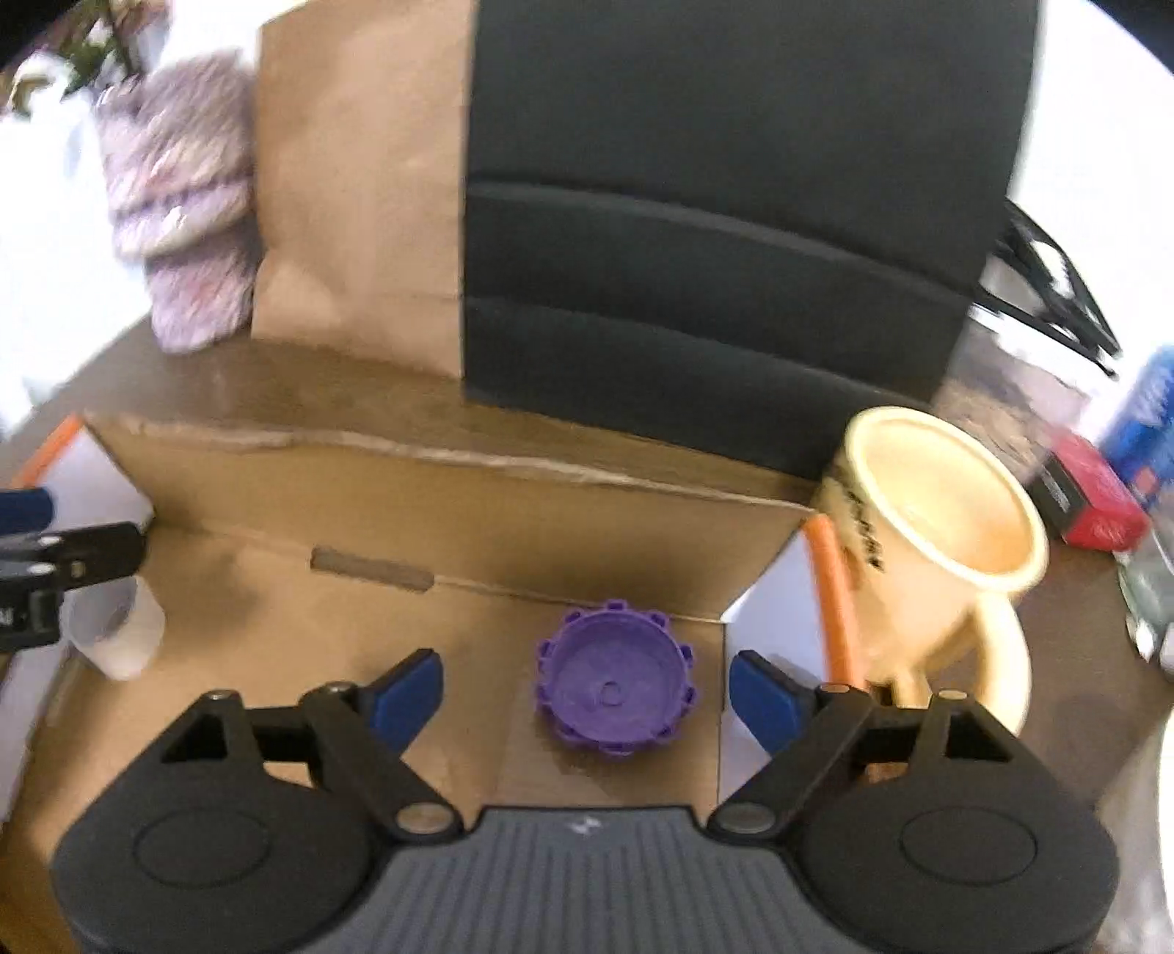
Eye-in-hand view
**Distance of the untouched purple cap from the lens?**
About 173mm.

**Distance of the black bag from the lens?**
About 199mm.

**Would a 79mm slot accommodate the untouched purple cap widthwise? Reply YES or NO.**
YES.

